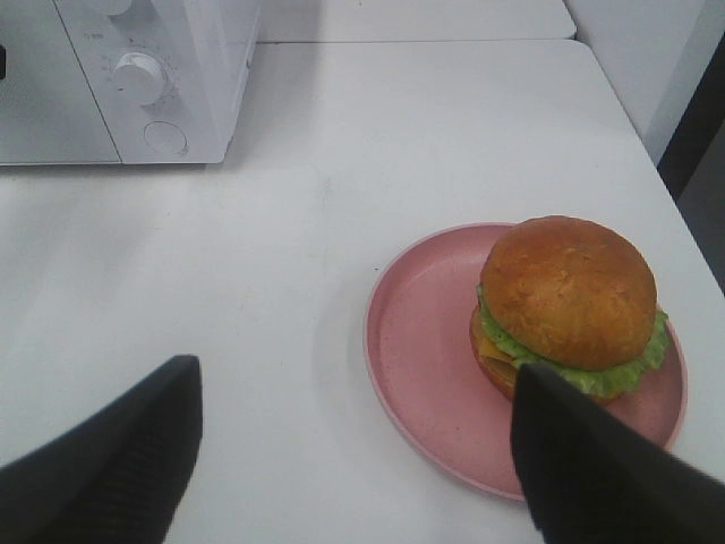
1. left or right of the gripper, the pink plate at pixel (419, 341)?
right
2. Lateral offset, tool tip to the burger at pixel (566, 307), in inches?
4.6 to the right
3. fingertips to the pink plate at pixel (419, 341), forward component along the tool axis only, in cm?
24.9
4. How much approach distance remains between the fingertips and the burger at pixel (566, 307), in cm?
18.3
